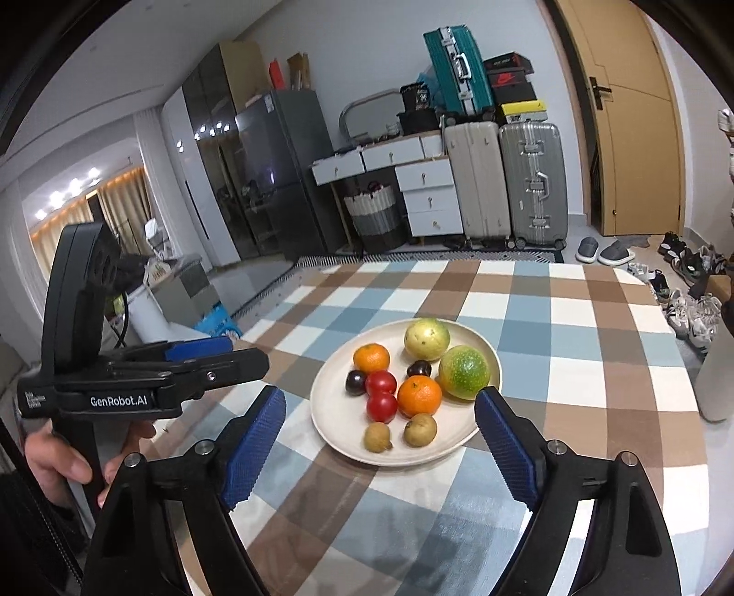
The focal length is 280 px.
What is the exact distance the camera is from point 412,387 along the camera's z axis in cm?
25.2

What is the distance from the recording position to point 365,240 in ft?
6.50

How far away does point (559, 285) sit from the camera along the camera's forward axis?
381 mm

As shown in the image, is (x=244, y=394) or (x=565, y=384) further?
(x=244, y=394)

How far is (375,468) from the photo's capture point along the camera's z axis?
0.23m

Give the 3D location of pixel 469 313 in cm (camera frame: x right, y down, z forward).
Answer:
(12.7, -0.6, 38.6)

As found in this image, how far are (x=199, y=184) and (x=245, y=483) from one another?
3.44 meters

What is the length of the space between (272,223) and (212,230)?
1162 mm

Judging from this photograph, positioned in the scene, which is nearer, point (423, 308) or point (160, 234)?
point (423, 308)

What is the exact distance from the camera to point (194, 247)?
9.594ft

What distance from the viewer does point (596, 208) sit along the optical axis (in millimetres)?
1511

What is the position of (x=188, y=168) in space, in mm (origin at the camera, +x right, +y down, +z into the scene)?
(-2210, -1722, 2330)

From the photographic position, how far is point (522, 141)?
1.13 m

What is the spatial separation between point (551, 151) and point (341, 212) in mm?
1519

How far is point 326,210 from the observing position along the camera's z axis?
6.931ft

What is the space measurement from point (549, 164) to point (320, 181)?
1491 mm

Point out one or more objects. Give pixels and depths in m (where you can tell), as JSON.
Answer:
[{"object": "brown fruits", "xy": [377, 436], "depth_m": 0.226}, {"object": "plate", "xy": [463, 431]}]

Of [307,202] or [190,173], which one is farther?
[190,173]
